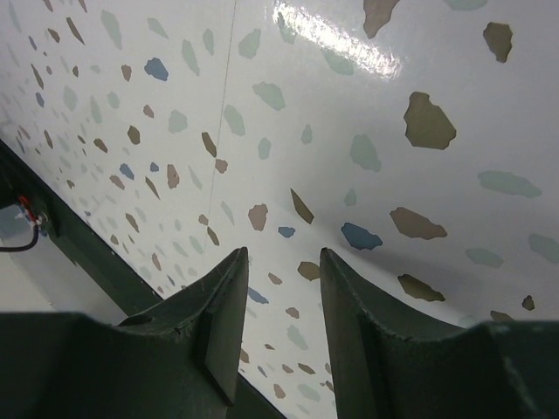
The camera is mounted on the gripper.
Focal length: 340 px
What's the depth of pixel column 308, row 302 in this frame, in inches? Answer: The distance from the camera to pixel column 308, row 302 is 7.6 in.
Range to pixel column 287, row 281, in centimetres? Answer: From the viewpoint of this photo, pixel column 287, row 281 is 19.6 cm away.
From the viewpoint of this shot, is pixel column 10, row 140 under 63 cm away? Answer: yep
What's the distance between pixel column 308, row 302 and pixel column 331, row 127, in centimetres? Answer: A straight line from pixel column 308, row 302 to pixel column 331, row 127 would be 10.4 cm long.
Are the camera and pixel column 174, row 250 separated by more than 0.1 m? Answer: yep
